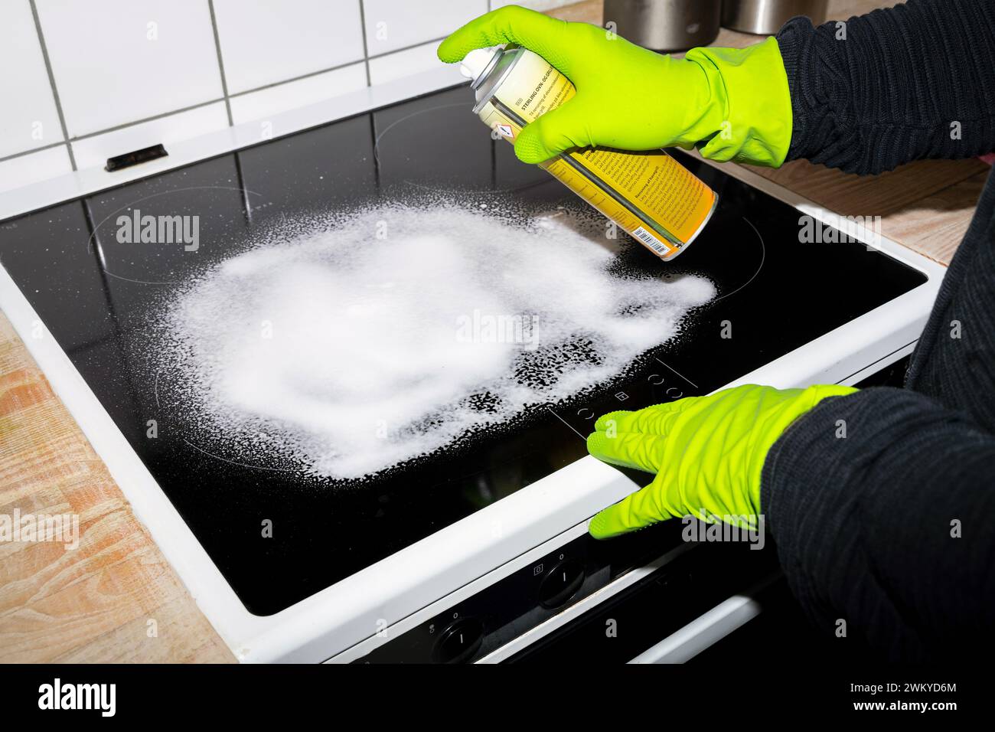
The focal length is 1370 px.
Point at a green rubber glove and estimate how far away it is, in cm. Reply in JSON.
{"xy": [699, 454], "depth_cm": 87.7}
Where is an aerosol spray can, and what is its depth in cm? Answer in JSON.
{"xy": [593, 171], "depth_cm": 94.5}
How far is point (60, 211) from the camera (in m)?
1.127
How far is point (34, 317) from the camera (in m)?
1.000
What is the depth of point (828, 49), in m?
0.991
